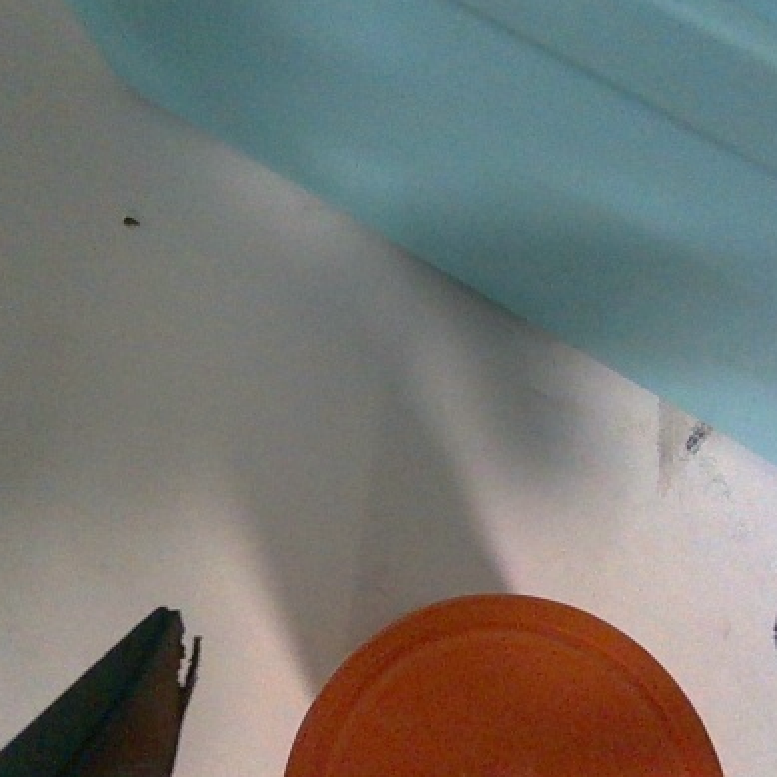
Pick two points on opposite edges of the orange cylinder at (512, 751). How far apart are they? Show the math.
Real size ~ 4.5 cm
Endpoints: (292, 751), (714, 751)
Apparent size = 714 - 292 = 422 px
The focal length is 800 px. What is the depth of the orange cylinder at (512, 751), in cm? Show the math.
Distance = focal length * real size / apparent size = 800 * 4.5 / 422 = 8.5 cm
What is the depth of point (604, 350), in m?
0.167
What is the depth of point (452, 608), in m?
0.089
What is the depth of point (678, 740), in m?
0.083
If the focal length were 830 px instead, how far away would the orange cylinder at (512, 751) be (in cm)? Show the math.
Distance = focal length * real size / apparent size = 830 * 4.5 / 422 = 8.9 cm
